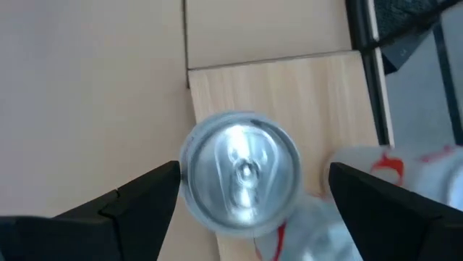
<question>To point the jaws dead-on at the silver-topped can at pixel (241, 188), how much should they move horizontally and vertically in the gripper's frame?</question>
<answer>0.7 cm to the left, 1.1 cm down.</answer>
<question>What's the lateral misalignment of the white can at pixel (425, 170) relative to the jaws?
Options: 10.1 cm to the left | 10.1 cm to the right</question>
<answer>10.1 cm to the right</answer>
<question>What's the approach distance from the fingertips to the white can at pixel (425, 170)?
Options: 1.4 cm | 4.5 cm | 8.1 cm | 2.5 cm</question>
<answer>2.5 cm</answer>
